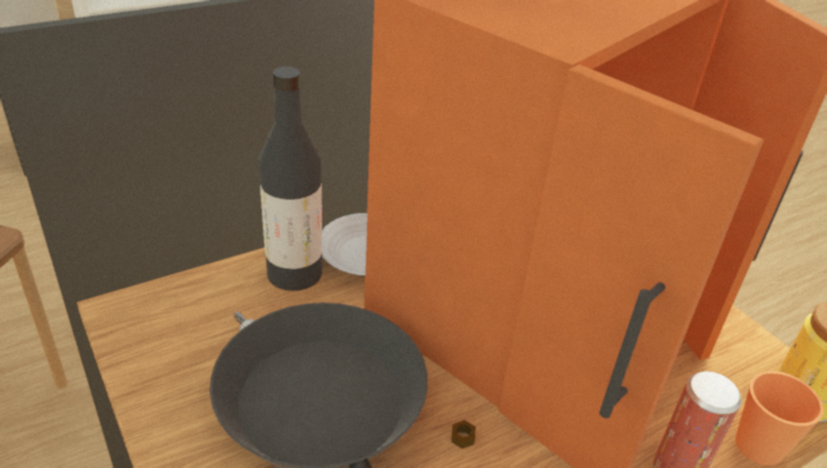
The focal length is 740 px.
Depth of the cup at <768, 430> from the viewer?
78.5 centimeters
Depth of the can at <698, 422> from the viewer?
72.6 centimeters
Depth of the bottle at <291, 192> from the viewer?
90.2 centimeters
